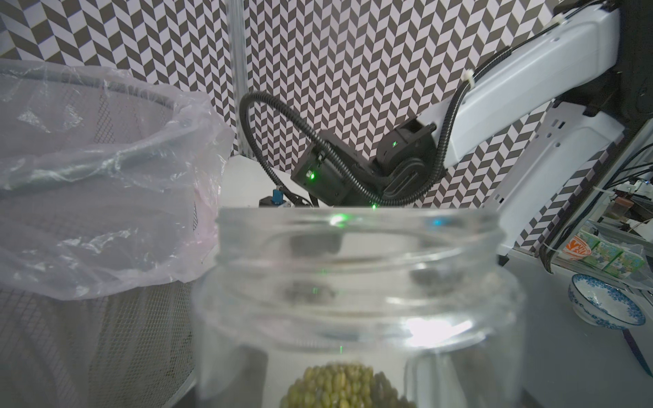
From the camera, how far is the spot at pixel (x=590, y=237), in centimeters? 59.3 cm
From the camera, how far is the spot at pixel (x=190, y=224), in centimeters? 18.6 cm
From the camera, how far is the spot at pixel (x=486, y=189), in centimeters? 58.9 cm
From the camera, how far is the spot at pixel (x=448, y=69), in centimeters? 51.3 cm
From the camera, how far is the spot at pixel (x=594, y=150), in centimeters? 28.8 cm
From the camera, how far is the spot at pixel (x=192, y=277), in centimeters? 19.1 cm
